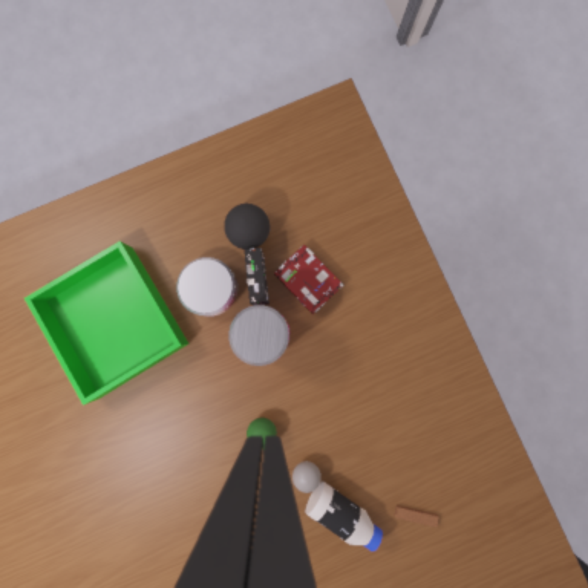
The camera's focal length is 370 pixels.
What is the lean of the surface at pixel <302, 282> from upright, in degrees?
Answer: 90 deg
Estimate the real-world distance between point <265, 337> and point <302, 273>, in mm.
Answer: 137 mm
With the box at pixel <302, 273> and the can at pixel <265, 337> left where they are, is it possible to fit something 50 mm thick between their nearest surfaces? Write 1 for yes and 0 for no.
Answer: 0
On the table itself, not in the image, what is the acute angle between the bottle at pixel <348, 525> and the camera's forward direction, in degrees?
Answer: 58 deg
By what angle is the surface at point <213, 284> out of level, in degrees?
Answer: 0 deg
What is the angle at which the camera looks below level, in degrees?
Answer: 85 deg
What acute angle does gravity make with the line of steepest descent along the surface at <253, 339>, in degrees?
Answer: 90 deg
